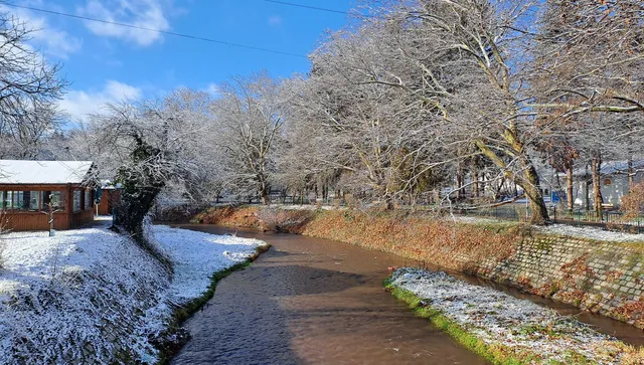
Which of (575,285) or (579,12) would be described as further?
(575,285)

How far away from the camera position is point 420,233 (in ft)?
72.6

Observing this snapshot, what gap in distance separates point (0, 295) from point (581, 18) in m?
11.6

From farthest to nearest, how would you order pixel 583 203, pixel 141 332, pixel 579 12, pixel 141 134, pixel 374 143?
pixel 583 203 → pixel 374 143 → pixel 141 134 → pixel 141 332 → pixel 579 12

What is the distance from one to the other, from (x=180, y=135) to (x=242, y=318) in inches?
368

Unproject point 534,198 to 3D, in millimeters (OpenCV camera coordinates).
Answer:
(8771, 663, 16344)

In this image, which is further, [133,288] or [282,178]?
[282,178]

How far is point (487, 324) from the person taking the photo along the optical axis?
9.83 metres

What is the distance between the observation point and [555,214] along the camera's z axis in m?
19.5

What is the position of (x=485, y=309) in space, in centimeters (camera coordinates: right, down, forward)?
(453, 351, 1098)

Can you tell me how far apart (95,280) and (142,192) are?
7.66 metres

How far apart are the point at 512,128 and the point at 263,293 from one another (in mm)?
10112

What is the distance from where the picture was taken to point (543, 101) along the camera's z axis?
9.88m

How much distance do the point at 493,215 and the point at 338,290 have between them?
438 inches

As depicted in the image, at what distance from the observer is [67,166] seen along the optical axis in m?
17.6

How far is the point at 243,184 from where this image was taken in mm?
41219

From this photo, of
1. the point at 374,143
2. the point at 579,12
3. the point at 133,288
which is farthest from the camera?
the point at 374,143

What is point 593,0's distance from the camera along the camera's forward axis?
20.5ft

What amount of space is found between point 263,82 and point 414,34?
27883 millimetres

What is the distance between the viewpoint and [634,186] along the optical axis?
15844mm

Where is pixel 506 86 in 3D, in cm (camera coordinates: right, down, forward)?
(527, -273, 1132)

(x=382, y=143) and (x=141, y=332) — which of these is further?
(x=382, y=143)

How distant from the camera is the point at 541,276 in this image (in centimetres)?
1383
